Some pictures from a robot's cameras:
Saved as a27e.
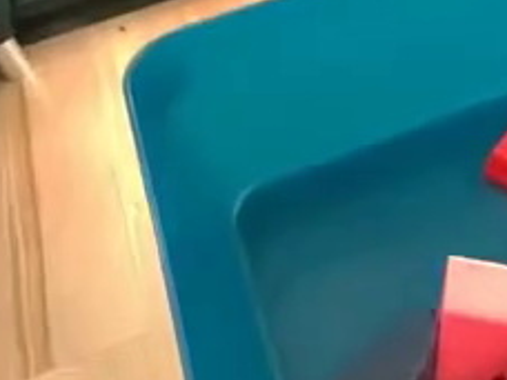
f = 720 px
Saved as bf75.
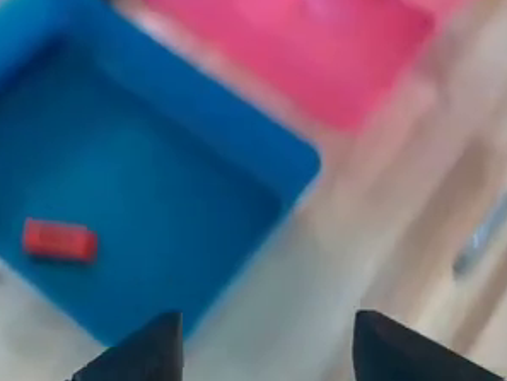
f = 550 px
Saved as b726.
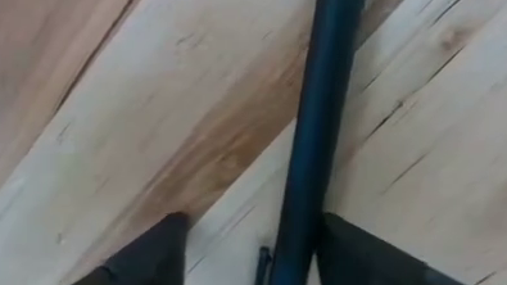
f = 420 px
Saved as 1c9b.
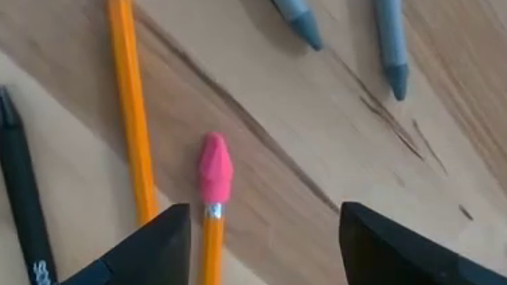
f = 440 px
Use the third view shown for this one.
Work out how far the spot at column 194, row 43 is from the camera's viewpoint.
89 millimetres
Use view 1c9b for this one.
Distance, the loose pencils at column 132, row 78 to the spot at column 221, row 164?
44 millimetres
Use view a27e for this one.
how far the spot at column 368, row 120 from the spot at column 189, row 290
107 millimetres
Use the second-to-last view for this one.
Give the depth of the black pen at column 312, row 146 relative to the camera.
91 millimetres
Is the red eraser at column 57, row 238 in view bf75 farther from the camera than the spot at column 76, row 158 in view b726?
yes
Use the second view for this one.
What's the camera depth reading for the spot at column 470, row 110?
491 millimetres
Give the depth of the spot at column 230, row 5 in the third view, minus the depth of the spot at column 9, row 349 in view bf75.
-269 millimetres
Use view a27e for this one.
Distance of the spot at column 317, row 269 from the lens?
233 millimetres
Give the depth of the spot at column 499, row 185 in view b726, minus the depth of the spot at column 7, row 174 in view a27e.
-198 millimetres
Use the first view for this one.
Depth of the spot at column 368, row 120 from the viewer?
256 millimetres
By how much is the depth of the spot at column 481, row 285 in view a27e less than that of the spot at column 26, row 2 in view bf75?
325 millimetres
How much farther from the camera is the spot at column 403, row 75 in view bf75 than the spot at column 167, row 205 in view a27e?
305 millimetres
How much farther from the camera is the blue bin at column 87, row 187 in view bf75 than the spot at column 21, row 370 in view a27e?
171 millimetres
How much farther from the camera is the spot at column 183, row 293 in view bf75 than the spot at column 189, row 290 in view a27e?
211 millimetres
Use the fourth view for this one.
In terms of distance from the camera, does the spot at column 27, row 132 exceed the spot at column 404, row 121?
no
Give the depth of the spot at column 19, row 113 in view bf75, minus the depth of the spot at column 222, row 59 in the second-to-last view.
343 millimetres
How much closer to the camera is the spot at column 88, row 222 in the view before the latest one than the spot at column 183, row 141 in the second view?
343 millimetres
